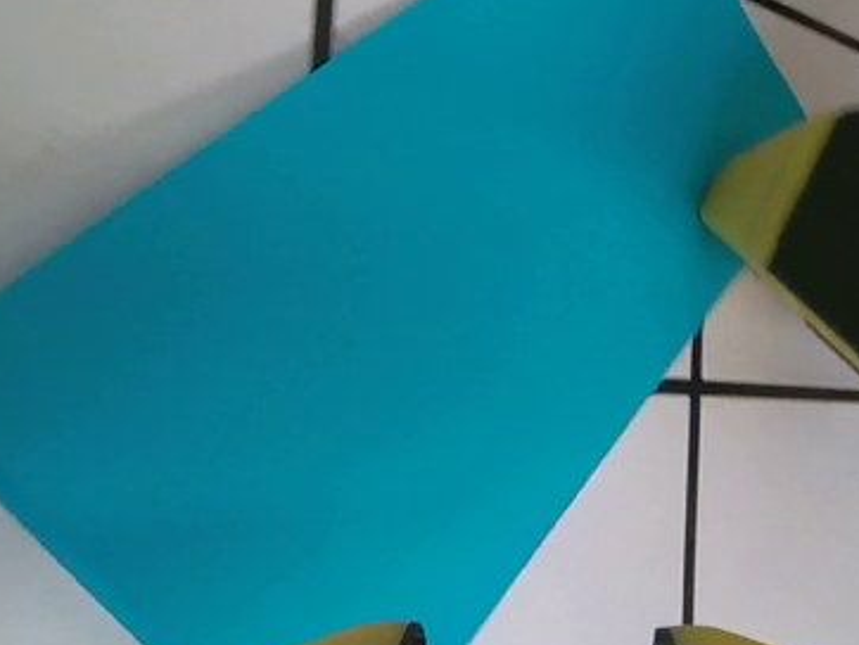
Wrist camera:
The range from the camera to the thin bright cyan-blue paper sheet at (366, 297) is 16.4 cm.
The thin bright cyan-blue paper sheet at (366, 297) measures 9.7 cm across.
